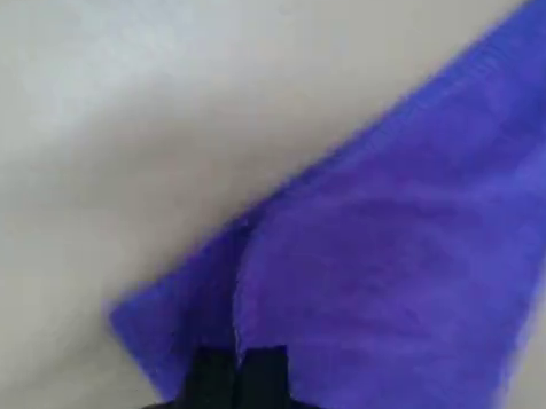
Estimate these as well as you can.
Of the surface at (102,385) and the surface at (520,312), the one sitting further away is the surface at (520,312).
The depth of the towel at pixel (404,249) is two hundred millimetres.
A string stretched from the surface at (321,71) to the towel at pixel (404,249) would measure eighty-six millimetres.
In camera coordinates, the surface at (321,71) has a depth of one hundred eighty millimetres.
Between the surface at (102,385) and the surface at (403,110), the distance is one hundred seventy-five millimetres.
